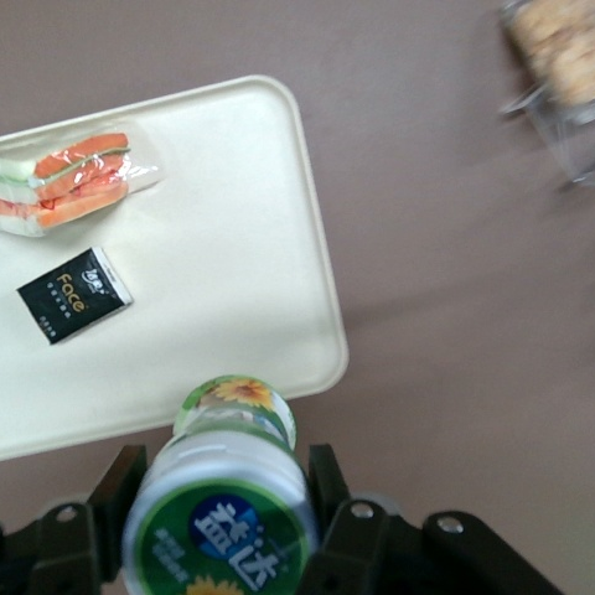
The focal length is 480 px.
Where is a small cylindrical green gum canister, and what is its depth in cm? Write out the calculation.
Location: (221, 521)
Endpoints: (141, 485), (306, 485)
Size in pixels = 306 - 141 = 165 px
Real size ≈ 4.4 cm
Distance = focal length * real size / size in pixels = 480 * 4.4 / 165 = 12.8 cm
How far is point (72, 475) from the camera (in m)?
0.444
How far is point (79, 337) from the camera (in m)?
0.420
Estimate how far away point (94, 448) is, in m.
0.439
